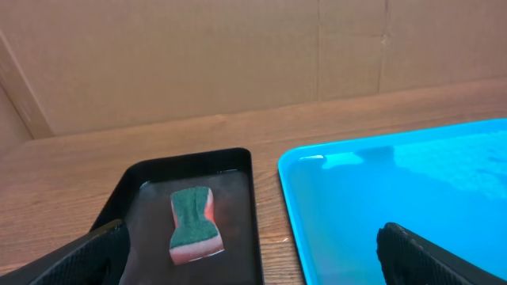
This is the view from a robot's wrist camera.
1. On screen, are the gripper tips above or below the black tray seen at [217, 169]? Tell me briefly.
The gripper tips appear below the black tray seen at [217, 169] in the image.
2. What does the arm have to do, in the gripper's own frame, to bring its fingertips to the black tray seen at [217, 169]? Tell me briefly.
Shift 58 mm left, 142 mm down and 273 mm forward.
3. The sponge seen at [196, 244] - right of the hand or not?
Nope
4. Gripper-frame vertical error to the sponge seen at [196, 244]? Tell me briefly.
It's 139 mm down in the gripper's frame.
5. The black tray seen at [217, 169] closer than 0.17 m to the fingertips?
Nope
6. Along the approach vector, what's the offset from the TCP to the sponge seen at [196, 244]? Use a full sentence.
The forward distance from the fingertips along the tool axis to the sponge seen at [196, 244] is 122 mm.
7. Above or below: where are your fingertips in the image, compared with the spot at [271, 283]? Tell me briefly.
In the image, the fingertips are above the spot at [271, 283].
